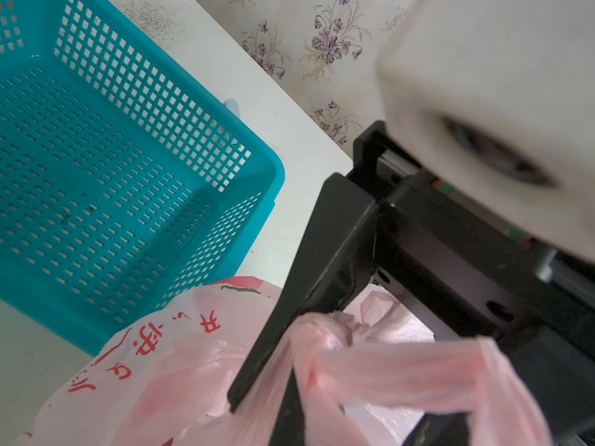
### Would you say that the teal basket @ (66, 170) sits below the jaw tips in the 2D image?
No.

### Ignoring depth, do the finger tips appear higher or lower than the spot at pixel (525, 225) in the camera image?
Lower.

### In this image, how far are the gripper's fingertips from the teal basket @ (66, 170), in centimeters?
About 36.9 centimetres.

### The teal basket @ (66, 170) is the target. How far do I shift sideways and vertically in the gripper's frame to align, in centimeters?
Left: 26.6 centimetres; down: 3.7 centimetres.

